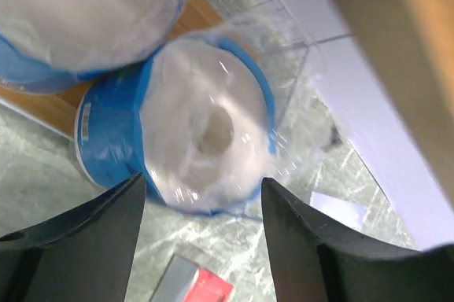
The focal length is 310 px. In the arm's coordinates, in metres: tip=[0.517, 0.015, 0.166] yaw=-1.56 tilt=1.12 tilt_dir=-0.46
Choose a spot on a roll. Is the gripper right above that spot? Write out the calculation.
Roll: pixel (92, 14)
Where the gripper would land: (175, 180)
Gap right in the picture ~ -0.047 m
Gap up in the picture ~ 0.076 m
Picture right, in the arm's axes = (cos(yaw), sin(yaw)) = (cos(-1.56), sin(-1.56)) = (0.011, -1.000)
Picture up, in the arm's axes = (-sin(yaw), cos(yaw)) = (1.000, 0.011)
Move = gap right * picture right + gap up * picture up = -0.047 * (0.011, -1.000) + 0.076 * (1.000, 0.011) = (0.075, 0.048) m
Goal = tip + move = (0.517, 0.015) + (0.075, 0.048) = (0.592, 0.063) m
Distance to move = sqrt(0.075**2 + 0.048**2) = 0.089 m
Lined up (within 0.02 m)? 0.089 >= 0.02, so no
